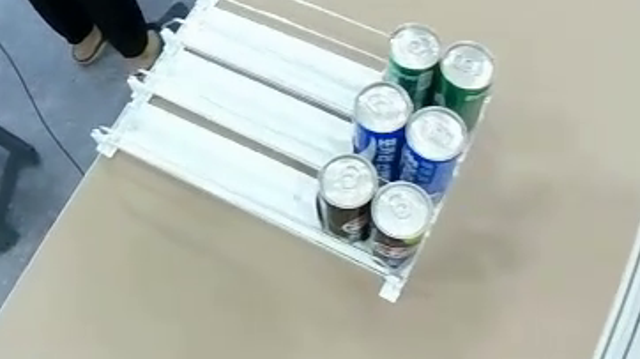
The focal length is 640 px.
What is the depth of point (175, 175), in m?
0.712
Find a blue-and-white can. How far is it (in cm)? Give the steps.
Pixel: (380, 110)
Edge pixels: (354, 125), (404, 137)
Apparent size = √((404 − 354)² + (137 − 125)²) = 51 px
Actual size ≈ 4.6 cm
Depth = focal length × actual size ÷ apparent size = 640 × 4.6 ÷ 51 = 57.7 cm
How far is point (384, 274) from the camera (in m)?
0.626
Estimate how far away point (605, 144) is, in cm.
64.0
